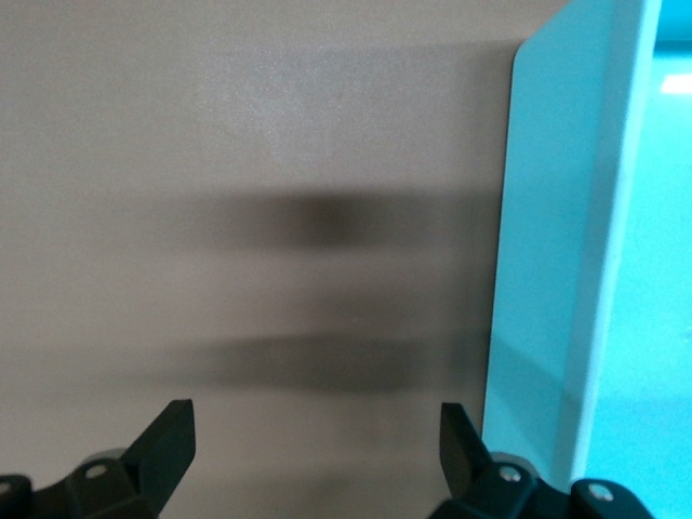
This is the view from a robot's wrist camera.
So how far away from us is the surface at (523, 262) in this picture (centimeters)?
about 18.1 cm
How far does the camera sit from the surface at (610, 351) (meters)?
about 0.234 m
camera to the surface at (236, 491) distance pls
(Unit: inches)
about 9.8 in
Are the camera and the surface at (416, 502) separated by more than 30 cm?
no
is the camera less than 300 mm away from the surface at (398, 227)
yes
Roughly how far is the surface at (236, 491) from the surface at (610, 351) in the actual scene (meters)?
about 0.233 m
